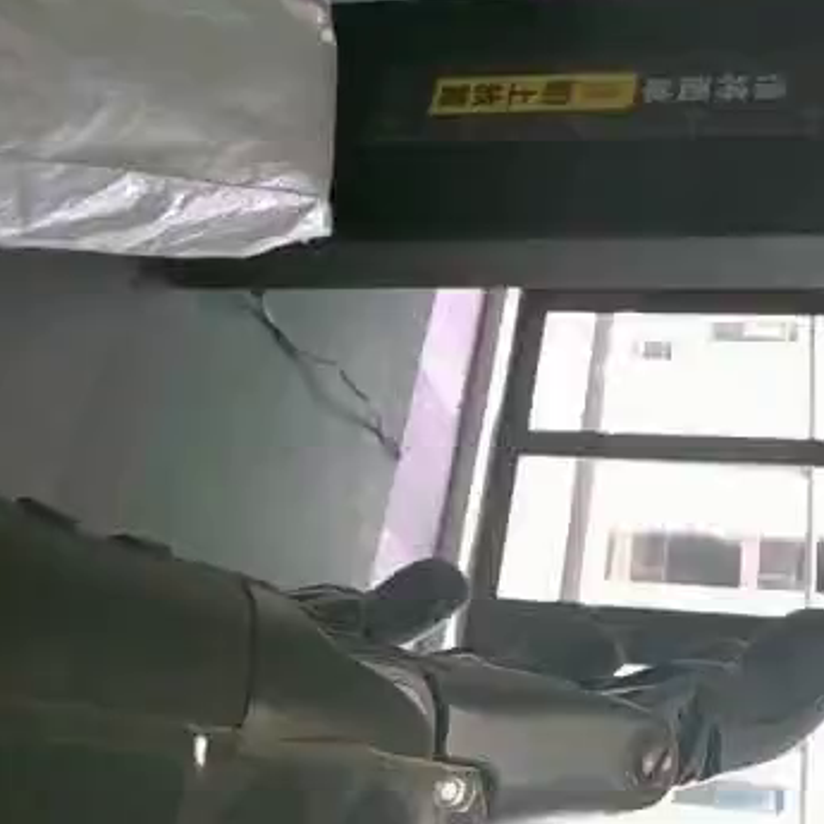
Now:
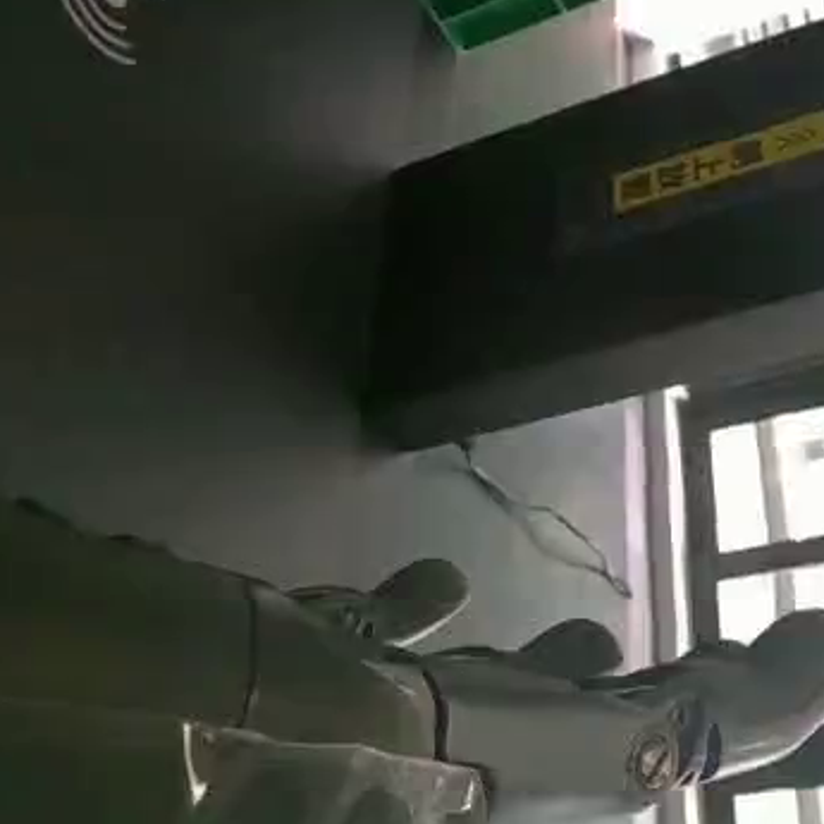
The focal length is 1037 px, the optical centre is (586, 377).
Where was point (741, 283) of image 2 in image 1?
[519, 213]
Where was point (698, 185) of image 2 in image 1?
[508, 109]
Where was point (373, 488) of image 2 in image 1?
[153, 319]
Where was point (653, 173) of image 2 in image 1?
[472, 86]
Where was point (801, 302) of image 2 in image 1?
[565, 244]
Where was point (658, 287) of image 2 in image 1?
[447, 198]
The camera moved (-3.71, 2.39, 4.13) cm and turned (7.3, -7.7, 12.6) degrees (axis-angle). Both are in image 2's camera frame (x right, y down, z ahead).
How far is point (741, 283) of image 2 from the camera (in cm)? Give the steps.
In image 1: (519, 213)
Lens distortion: small
With the camera's turn undone = (519, 213) rotated by (-7.3, 7.7, -12.6) degrees = (638, 349)
Parallax in x = 638 − 741 = -103 px
Pixels from centre = 638 − 586 = 52 px
Depth = (focal length × move right − pixels from centre × move ahead) ÷ parallax = (1037 × (-3.71) − 52 × 4.13) ÷ (-103) = (-3847.27 − 214.76) ÷ (-103) = -4062.03 ÷ (-103) = 39.4 cm
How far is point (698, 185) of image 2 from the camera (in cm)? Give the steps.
In image 1: (508, 109)
Lens distortion: small
With the camera's turn undone = (508, 109) rotated by (-7.3, 7.7, -12.6) degrees = (606, 254)
Parallax in x = 606 − 698 = -92 px
Pixels from centre = 606 − 586 = 20 px
Depth = (focal length × move right − pixels from centre × move ahead) ÷ parallax = (1037 × (-3.71) − 20 × 4.13) ÷ (-92) = (-3847.27 − 82.6) ÷ (-92) = -3929.87 ÷ (-92) = 42.7 cm
